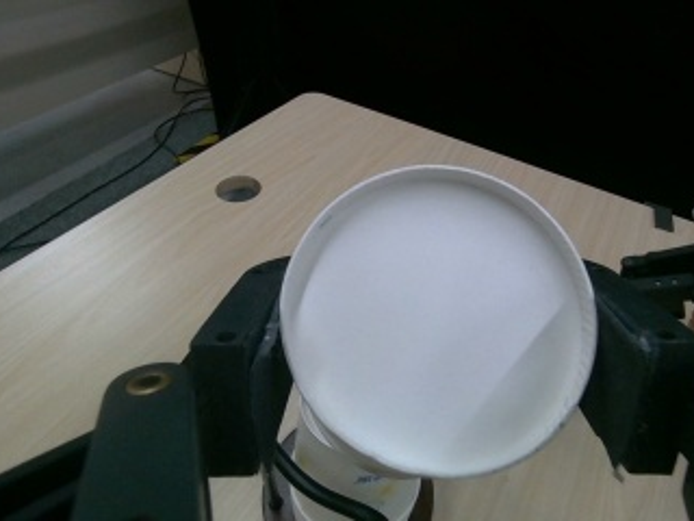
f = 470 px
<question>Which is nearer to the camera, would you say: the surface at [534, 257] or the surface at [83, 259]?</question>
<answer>The surface at [534, 257].</answer>
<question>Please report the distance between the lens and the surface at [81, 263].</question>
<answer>Approximately 44.1 centimetres.</answer>
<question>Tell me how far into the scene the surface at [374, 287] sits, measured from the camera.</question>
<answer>Approximately 8.2 centimetres.</answer>
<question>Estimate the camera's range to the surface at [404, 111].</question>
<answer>Approximately 107.8 centimetres.</answer>
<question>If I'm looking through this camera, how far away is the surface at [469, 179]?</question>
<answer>Approximately 8.2 centimetres.</answer>
